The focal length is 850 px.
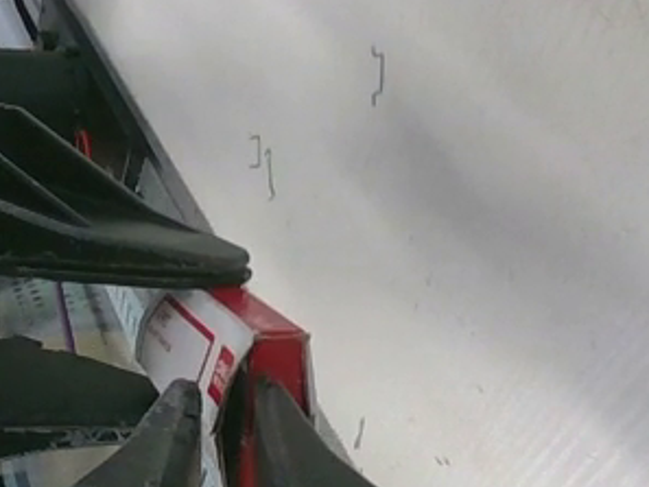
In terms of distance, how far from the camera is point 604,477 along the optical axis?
21.9cm

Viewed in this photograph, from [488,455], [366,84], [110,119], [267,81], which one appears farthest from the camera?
[110,119]

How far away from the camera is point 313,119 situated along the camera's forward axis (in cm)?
32.3

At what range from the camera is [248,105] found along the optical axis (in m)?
0.363

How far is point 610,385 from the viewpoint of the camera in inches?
8.52

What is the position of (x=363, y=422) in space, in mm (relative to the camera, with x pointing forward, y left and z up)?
(303, -13, -64)

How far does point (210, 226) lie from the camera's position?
0.397m

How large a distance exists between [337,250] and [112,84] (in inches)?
9.61

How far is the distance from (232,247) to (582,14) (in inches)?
4.16

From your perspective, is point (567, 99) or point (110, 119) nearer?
point (567, 99)

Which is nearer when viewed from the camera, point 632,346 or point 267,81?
point 632,346

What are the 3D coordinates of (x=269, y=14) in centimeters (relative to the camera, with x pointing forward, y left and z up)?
(34.6, 2.3, 9.2)

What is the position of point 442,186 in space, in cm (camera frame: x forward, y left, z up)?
(26.5, -3.5, 1.7)

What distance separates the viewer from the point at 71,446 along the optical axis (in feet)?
0.612

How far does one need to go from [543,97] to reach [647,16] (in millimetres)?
34

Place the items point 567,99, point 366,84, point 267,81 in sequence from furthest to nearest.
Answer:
point 267,81, point 366,84, point 567,99

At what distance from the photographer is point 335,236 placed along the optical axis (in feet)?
1.028

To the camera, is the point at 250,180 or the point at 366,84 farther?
the point at 250,180

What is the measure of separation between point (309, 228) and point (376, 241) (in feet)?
0.136

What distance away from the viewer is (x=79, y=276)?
175 millimetres

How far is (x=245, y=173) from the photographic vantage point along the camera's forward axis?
367 millimetres

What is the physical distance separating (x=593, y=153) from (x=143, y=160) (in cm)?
29.5

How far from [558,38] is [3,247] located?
5.83 inches
